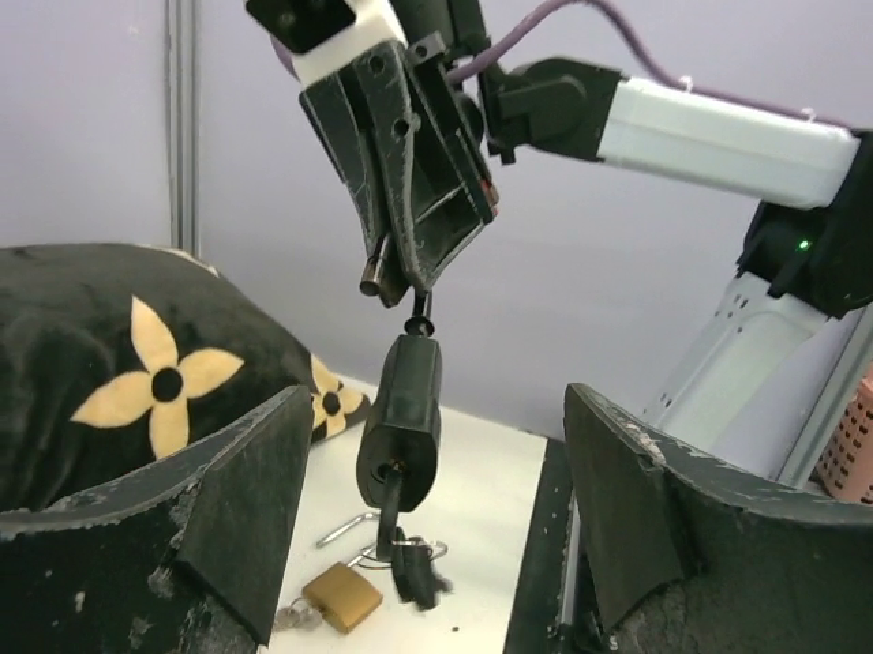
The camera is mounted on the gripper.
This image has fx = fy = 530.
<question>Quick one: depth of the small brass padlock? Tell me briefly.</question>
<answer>Roughly 46.2 cm.</answer>
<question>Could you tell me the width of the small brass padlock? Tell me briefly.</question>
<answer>Around 5.6 cm, I'd say.</answer>
